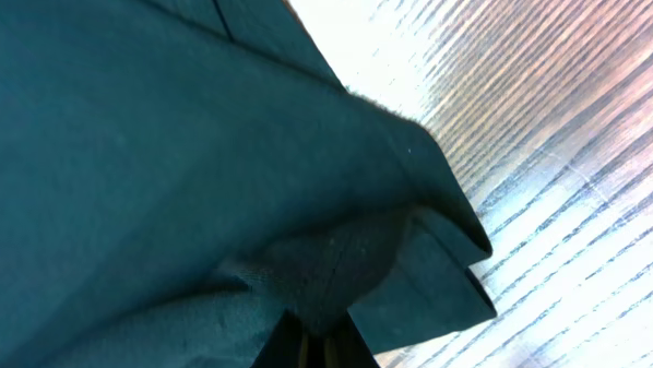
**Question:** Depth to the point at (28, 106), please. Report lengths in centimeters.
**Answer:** The depth is 19.7 centimeters.

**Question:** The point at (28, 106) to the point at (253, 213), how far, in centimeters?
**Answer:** It's about 14.7 centimeters.

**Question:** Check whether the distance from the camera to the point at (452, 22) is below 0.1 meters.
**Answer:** No

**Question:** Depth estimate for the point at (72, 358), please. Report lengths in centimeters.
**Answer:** About 24.1 centimeters from the camera.

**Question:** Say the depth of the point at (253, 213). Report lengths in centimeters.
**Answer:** About 18.6 centimeters from the camera.

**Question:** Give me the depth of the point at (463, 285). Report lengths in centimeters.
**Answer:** That's 16.6 centimeters.

